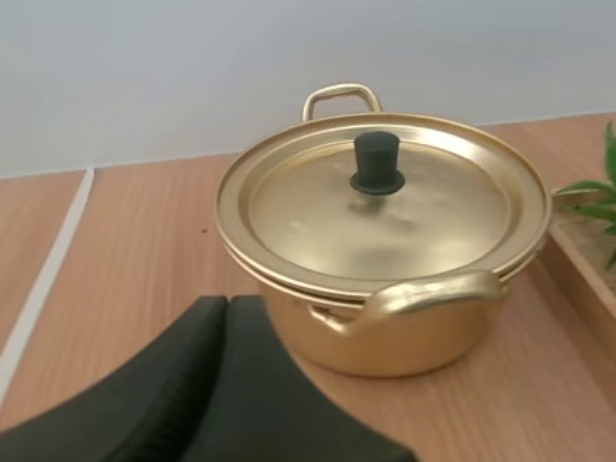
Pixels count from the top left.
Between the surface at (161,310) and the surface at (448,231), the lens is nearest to the surface at (448,231).
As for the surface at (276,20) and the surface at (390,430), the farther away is the surface at (276,20).
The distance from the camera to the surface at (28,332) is 321 millimetres.
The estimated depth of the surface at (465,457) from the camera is 242 millimetres.
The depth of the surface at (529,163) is 295 millimetres.
